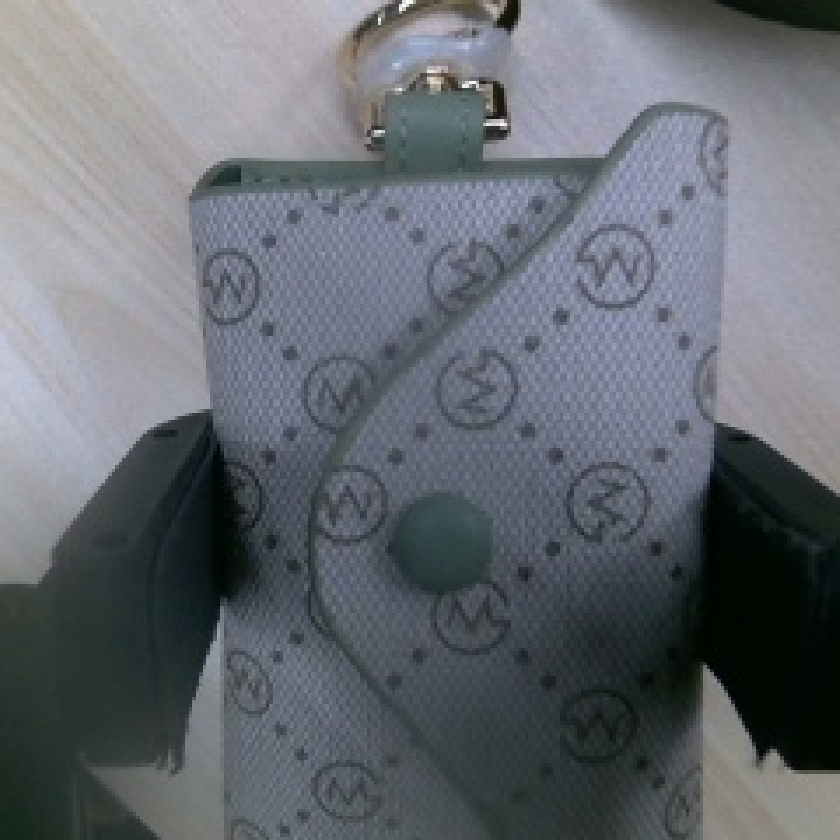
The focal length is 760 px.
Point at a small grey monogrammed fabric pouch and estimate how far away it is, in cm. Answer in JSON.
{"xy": [463, 316], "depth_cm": 7.5}
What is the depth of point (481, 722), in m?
0.082
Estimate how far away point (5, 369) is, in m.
0.147
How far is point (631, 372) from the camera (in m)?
0.075
